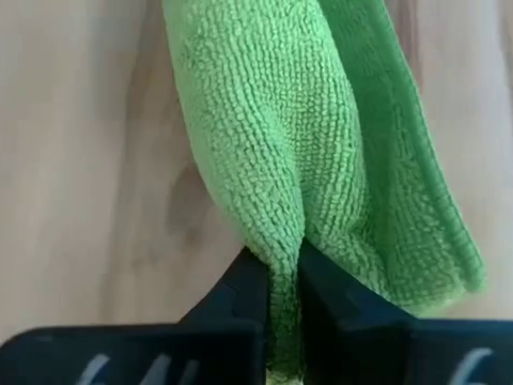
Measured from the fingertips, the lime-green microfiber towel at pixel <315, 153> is 0.033 meters away.
